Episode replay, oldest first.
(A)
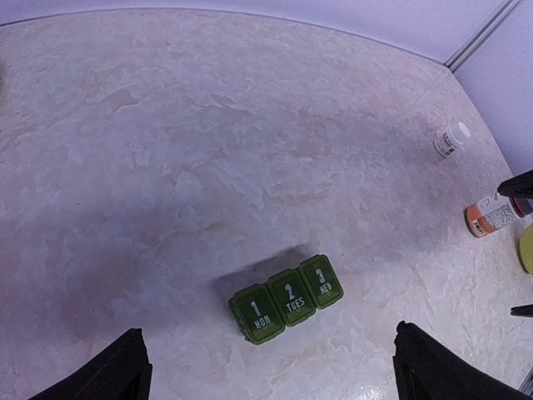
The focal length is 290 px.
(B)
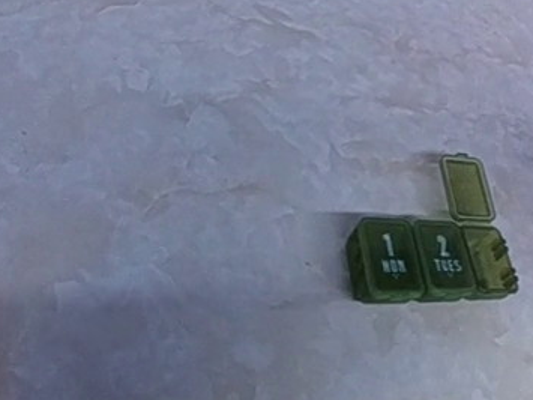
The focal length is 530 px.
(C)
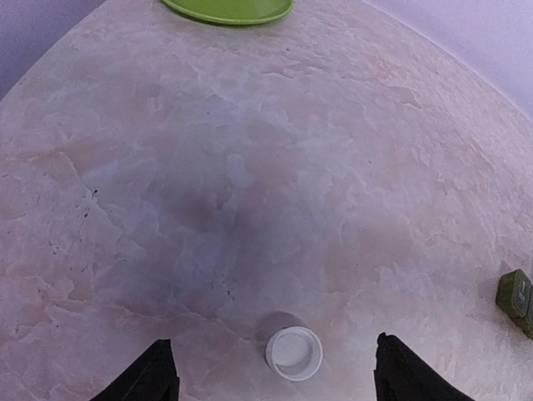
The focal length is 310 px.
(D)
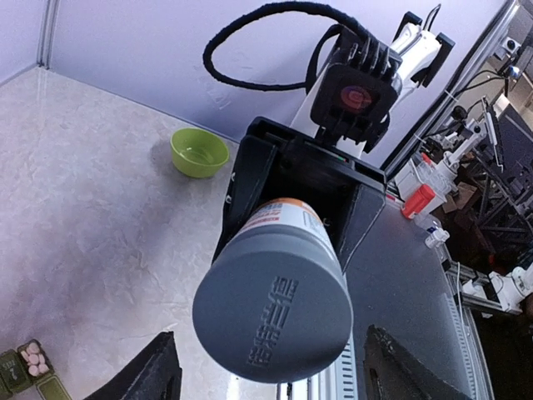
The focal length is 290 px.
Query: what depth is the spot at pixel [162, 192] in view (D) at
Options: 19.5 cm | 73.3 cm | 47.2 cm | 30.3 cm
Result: 47.2 cm
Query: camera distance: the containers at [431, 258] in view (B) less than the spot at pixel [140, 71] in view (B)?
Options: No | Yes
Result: Yes
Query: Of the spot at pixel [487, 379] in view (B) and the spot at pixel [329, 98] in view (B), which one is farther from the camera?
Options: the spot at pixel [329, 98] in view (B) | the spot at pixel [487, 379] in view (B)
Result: the spot at pixel [329, 98] in view (B)
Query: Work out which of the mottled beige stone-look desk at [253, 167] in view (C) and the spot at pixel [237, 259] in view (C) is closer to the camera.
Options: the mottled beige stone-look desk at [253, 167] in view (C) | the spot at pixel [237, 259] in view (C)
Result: the spot at pixel [237, 259] in view (C)
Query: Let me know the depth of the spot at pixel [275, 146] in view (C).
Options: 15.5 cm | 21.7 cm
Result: 21.7 cm
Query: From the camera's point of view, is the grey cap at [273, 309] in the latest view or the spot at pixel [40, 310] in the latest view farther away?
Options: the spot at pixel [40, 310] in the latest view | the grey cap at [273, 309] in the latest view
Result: the spot at pixel [40, 310] in the latest view
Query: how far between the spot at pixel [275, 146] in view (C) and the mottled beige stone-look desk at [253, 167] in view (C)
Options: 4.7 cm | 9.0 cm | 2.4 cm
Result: 2.4 cm
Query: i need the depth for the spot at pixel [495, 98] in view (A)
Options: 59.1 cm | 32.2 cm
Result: 59.1 cm
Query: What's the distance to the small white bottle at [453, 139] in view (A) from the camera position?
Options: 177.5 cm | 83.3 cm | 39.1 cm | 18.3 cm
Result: 39.1 cm
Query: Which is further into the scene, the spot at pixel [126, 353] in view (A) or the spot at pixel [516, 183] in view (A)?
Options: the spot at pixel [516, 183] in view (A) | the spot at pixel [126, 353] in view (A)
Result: the spot at pixel [516, 183] in view (A)
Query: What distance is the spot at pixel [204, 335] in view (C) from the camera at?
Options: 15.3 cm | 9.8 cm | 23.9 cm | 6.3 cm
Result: 15.3 cm
